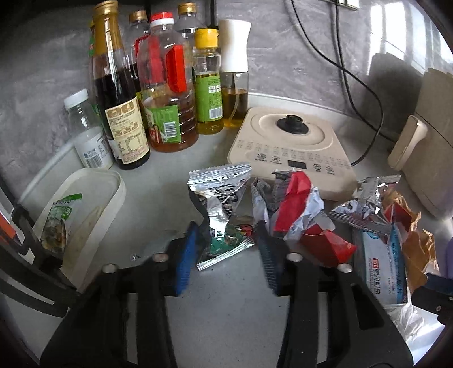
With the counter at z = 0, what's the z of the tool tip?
33 millimetres
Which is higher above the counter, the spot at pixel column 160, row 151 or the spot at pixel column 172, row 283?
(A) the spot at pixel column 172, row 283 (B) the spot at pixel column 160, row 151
(A) the spot at pixel column 172, row 283
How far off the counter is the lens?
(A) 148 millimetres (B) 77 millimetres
(A) 148 millimetres
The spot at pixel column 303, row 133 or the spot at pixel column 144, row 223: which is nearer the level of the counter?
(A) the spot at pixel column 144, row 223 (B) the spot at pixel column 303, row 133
(A) the spot at pixel column 144, row 223
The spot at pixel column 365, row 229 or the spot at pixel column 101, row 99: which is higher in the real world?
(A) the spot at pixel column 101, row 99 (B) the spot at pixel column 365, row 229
(A) the spot at pixel column 101, row 99
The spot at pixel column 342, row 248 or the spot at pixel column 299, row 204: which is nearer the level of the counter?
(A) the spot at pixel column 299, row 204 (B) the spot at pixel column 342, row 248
(B) the spot at pixel column 342, row 248
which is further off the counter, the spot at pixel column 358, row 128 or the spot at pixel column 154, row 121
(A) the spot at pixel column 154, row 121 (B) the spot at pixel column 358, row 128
(A) the spot at pixel column 154, row 121
